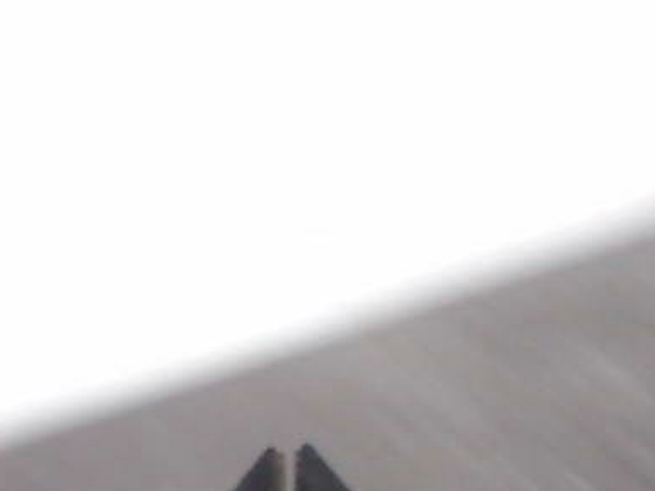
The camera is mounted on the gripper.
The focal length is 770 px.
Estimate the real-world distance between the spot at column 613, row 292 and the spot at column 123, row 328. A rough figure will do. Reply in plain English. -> My estimate is 0.54 m.
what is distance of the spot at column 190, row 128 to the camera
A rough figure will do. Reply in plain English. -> About 0.73 m.
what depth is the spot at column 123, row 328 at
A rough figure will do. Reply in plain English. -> Maybe 0.76 m.
